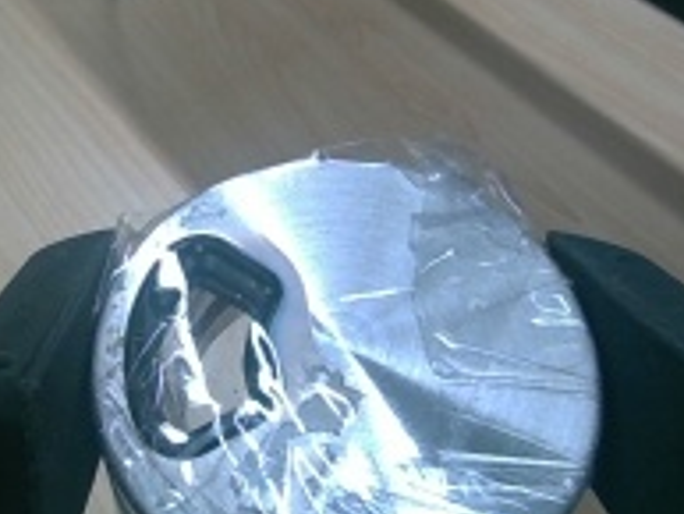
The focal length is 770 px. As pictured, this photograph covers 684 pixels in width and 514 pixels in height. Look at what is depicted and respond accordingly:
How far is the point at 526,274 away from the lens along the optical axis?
9.3cm

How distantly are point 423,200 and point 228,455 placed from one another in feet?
0.130

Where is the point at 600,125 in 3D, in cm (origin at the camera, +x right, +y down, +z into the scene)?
(16.7, -8.6, 52.2)

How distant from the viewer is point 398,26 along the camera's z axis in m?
0.566

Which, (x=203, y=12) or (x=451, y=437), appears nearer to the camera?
(x=451, y=437)

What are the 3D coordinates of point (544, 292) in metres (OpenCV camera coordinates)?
(0.023, 0.004, 0.092)

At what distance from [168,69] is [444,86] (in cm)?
19.2

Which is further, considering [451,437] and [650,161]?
[650,161]

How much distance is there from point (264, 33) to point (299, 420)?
0.507 meters

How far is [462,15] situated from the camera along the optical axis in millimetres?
578

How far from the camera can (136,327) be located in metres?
0.087

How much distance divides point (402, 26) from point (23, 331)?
1.723 ft

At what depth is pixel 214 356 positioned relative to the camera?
0.286ft

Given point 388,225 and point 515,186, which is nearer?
point 388,225

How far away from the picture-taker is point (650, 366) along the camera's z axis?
8.5cm

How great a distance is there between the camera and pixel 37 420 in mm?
70

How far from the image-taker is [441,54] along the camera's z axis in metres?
0.552

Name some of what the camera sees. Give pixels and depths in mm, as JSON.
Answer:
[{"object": "silver metal lid", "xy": [345, 395], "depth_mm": 85}]
